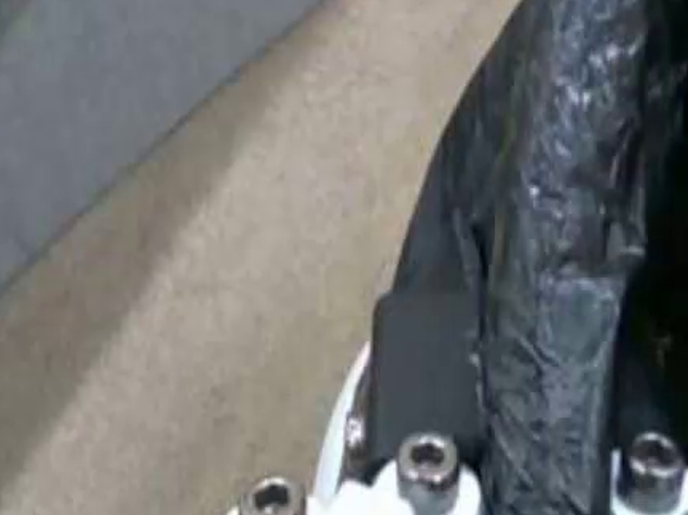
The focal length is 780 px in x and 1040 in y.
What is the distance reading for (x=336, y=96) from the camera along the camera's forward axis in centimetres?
68.2

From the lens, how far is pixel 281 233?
0.608m

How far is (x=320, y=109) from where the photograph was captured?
67.4 cm

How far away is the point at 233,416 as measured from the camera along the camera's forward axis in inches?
20.93

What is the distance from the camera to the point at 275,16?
2.297 feet

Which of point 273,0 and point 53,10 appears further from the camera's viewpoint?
point 273,0

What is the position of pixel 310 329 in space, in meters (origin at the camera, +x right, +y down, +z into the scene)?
(-0.022, 0.039, 0.562)

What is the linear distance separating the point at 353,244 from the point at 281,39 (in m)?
0.196

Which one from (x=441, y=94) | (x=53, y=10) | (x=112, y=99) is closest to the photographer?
(x=53, y=10)

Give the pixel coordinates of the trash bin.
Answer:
(580, 104)

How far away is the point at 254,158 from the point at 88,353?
6.94 inches

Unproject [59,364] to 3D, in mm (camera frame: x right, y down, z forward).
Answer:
(-195, 56, 559)

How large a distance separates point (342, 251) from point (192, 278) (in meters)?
0.112

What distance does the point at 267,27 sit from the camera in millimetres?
698

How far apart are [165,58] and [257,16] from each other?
99 millimetres

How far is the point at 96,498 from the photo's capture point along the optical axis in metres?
0.507

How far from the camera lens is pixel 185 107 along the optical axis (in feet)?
2.166

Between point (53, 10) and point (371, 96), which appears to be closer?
point (53, 10)
